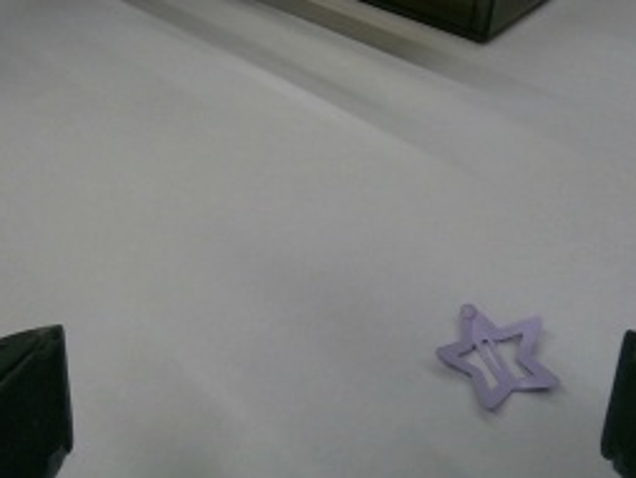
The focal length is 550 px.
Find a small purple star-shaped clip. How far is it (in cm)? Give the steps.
Position in the image: (478, 333)
Endpoints: (453, 367), (538, 335)
Size in the image = √((538 - 453)² + (367 - 335)²) = 91 px
Real size ≈ 2.4 cm
Distance from the camera = focal length · real size / size in the image = 550 · 2.4 / 91 = 14.5 cm
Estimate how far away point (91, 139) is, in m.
0.215
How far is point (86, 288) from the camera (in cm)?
16.8
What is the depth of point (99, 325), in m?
0.159
